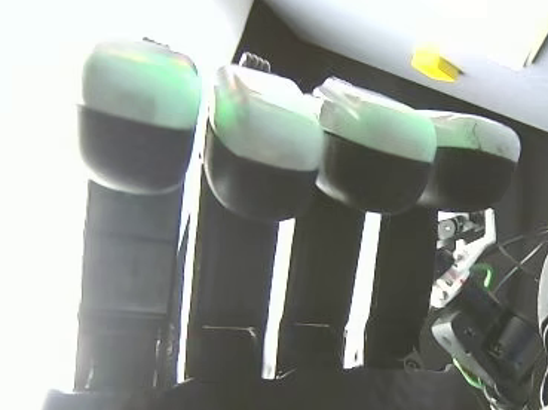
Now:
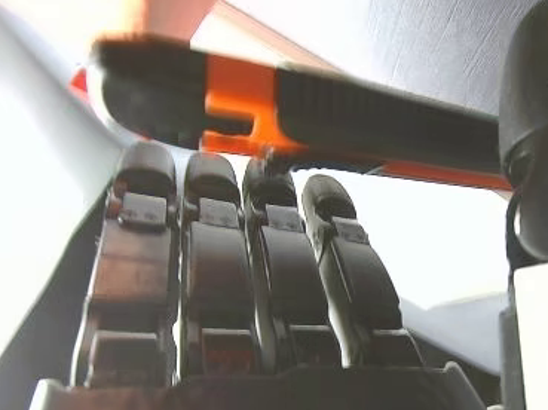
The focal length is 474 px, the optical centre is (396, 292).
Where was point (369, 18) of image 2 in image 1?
out of view
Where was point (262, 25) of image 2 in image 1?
out of view
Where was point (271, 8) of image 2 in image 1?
out of view
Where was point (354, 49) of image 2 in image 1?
out of view
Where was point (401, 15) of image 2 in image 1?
out of view
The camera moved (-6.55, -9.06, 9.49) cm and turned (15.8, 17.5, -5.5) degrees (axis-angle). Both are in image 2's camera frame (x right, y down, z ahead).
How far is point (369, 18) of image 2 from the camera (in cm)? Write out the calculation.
Match in image 1: out of view, so can't triangulate
Estimated depth ~ 15.2 cm
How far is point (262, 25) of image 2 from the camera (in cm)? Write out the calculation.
Match in image 1: out of view, so can't triangulate
Estimated depth ~ 18.1 cm
